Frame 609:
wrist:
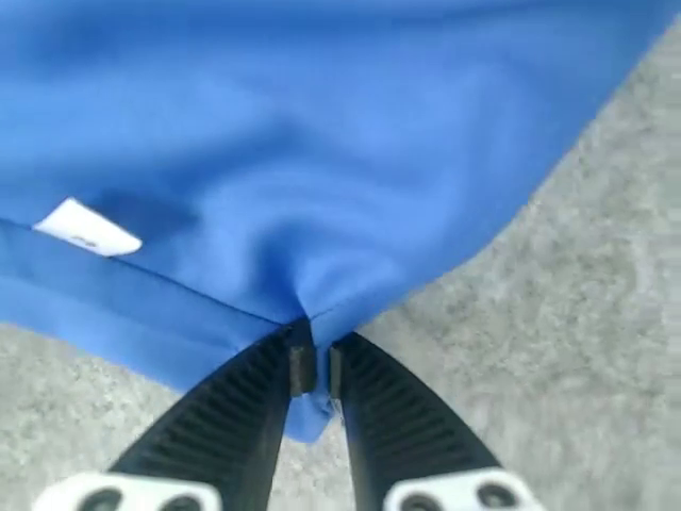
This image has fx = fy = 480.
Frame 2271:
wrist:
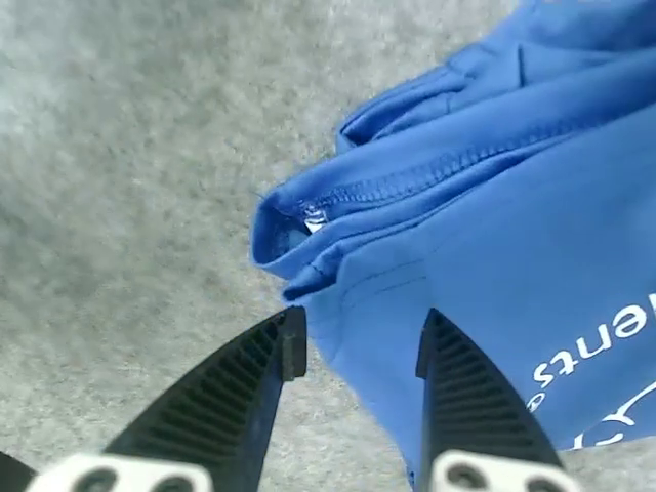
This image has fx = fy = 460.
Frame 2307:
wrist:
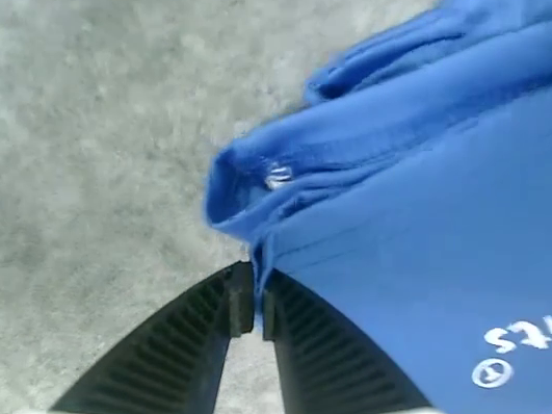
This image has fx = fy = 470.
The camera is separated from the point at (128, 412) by 80mm.
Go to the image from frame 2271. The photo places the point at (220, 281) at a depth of 180mm.
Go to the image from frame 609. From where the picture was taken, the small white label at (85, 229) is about 115mm away.
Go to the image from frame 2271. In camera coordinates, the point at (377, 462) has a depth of 231mm.
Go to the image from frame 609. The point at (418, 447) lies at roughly 88mm from the camera.
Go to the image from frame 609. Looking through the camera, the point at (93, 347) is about 123mm away.
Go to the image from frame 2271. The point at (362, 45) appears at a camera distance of 135mm.
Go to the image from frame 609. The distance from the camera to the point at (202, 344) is 126mm.
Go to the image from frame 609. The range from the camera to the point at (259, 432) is 92mm.
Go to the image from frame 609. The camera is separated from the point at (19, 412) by 137mm.
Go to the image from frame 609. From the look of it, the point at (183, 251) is 120mm from the camera.
